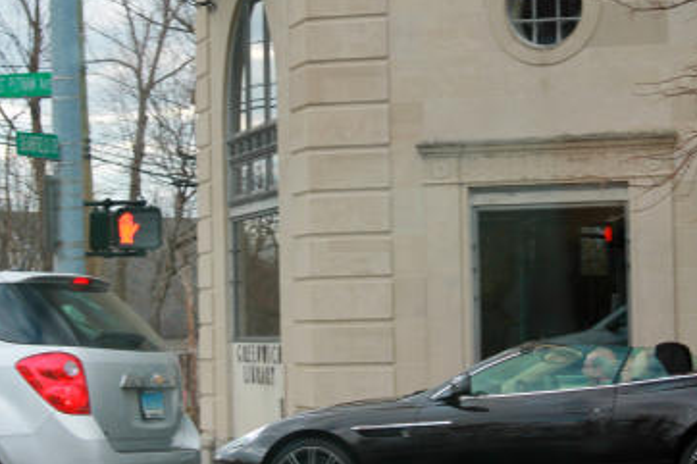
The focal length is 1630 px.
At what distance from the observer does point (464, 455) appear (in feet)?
36.4

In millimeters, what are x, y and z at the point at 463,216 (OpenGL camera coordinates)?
(1246, 167, -17676)

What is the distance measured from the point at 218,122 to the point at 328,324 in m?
4.95

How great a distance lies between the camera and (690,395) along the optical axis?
10706 mm

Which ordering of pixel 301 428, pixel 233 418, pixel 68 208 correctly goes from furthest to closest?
pixel 233 418 → pixel 68 208 → pixel 301 428

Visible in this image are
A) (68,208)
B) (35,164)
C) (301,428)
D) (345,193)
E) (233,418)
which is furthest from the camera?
(35,164)

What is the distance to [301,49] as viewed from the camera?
18.3m

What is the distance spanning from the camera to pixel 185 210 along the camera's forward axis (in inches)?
1806

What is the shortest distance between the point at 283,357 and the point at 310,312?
125 centimetres

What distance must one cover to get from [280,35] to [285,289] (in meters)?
3.03

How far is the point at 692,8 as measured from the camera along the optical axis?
1701 cm

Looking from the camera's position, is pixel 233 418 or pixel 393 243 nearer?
pixel 393 243

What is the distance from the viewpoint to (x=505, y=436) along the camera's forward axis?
11.0 meters

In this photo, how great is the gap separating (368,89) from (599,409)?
25.1 feet

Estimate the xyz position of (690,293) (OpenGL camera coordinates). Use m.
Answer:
(3.60, -0.65, -17.02)

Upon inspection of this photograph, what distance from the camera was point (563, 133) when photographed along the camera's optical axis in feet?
56.8

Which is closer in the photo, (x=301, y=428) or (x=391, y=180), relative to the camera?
(x=301, y=428)

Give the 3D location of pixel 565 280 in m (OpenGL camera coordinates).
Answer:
(2.35, -0.52, -17.56)

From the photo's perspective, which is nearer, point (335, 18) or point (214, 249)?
point (335, 18)

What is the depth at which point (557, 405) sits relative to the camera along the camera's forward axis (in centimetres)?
1104

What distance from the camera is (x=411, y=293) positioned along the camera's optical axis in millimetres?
17803

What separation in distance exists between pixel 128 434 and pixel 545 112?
9.33 m

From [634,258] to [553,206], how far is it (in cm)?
105
